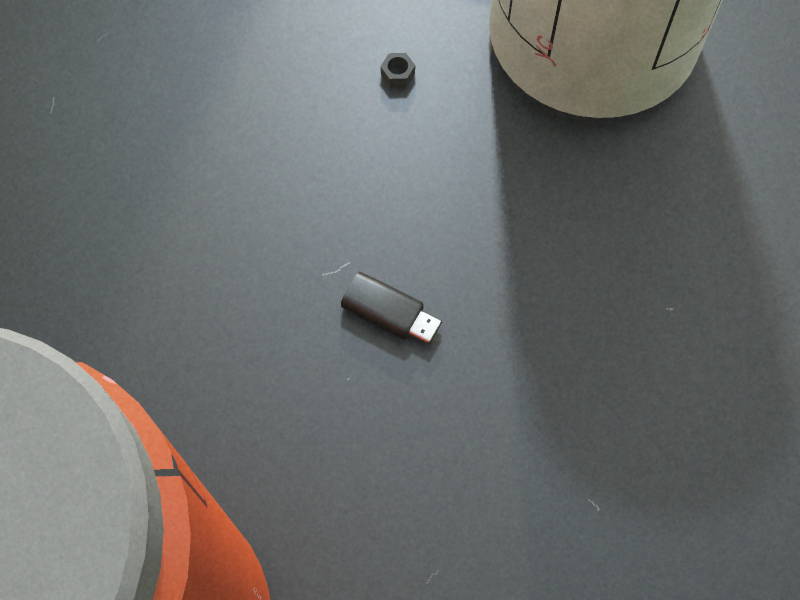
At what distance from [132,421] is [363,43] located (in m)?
0.207

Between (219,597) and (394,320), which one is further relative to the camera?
(394,320)

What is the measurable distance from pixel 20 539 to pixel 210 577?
0.046 metres

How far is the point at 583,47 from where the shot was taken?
0.310 m

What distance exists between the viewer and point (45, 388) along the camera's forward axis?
0.167 meters

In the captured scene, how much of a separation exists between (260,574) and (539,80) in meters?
0.167

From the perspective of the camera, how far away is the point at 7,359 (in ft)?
0.552

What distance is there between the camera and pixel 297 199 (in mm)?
337

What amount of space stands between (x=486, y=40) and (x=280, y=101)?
0.231ft

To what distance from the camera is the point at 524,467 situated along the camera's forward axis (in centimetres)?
30.6

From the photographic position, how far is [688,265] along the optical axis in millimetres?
328

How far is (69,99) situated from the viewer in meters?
0.351

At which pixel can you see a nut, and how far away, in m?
[394, 62], 0.353 m

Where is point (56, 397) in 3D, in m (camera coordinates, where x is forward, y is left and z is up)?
(0.166, 0.052, -0.015)

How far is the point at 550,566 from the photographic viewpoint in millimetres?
295

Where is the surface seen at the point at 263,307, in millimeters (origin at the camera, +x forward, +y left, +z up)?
(324, 40, -2)

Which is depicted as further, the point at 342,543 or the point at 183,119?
the point at 183,119

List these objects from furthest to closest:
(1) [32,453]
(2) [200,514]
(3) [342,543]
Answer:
(3) [342,543] > (2) [200,514] > (1) [32,453]
